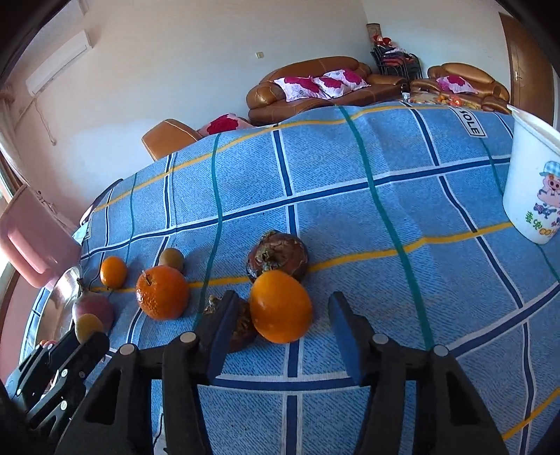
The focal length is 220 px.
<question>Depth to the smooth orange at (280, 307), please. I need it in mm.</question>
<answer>~107 millimetres.</answer>
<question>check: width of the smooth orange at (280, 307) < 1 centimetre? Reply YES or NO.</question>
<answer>NO.</answer>
